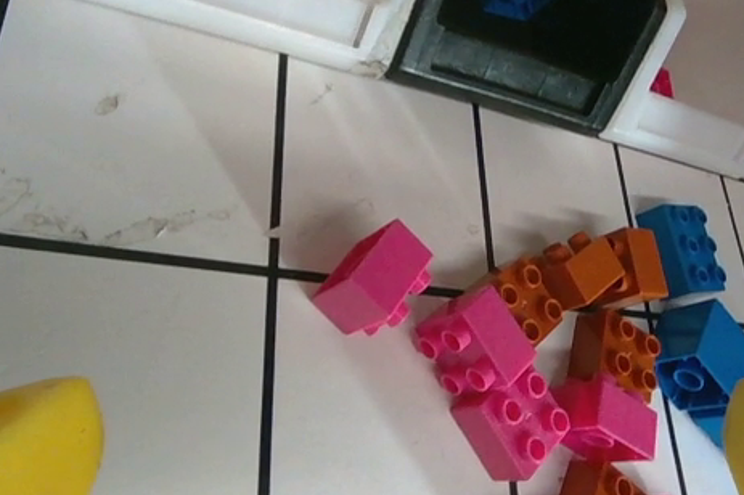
If you compare how far the magenta brick at 474,341 and the blue brick at 691,269 are from the gripper's fingertips, which one is farther?
A: the magenta brick B: the blue brick
Answer:
B: the blue brick
which direction does the blue brick at 691,269 need to be dragged to reach the pink brick at 381,270, right or left?
A: right B: left
Answer:
B: left
which direction in depth does the blue brick at 691,269 travel to get to the pink brick at 381,270: farther from the camera or closer to it?
A: closer B: farther
Answer:
A: closer
